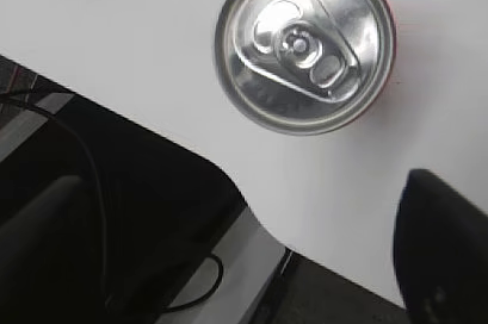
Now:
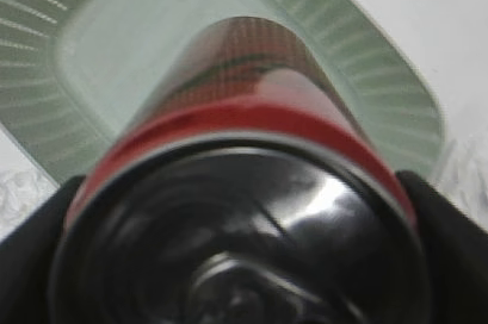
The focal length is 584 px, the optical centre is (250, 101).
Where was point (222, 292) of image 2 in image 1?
moved
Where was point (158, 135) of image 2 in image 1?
moved
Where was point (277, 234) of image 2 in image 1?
moved
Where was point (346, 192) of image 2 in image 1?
moved
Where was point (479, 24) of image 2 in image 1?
out of view
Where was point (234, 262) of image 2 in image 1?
moved
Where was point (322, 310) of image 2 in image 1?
moved
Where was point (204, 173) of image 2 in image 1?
moved
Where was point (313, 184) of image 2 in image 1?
moved
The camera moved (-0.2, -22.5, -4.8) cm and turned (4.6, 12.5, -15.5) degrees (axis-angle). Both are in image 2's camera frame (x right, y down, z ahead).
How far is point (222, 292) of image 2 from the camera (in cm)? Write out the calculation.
Same point in image 1: it moved, so can't triangulate
Depth ≈ 8.1 cm
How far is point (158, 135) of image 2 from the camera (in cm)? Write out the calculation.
Same point in image 1: it moved, so can't triangulate
Depth ≈ 8.7 cm
